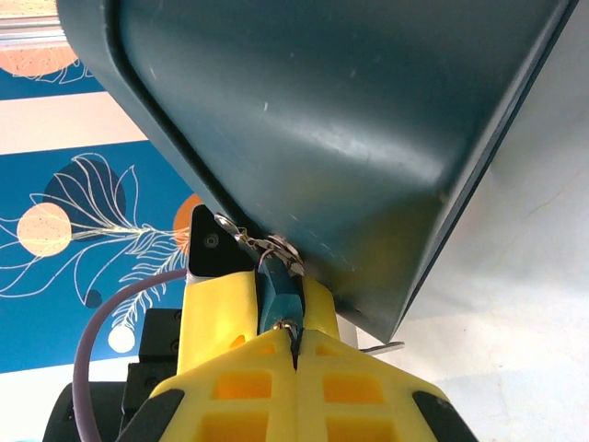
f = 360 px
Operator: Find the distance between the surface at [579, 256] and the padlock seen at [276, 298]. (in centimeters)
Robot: approximately 13.9cm
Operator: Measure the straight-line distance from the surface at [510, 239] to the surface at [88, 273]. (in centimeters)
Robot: approximately 71.5cm
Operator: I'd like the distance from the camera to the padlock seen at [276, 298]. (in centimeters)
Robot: approximately 10.0cm
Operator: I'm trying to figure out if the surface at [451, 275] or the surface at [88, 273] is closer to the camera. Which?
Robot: the surface at [451, 275]
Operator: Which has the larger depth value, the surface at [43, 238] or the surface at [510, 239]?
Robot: the surface at [43, 238]
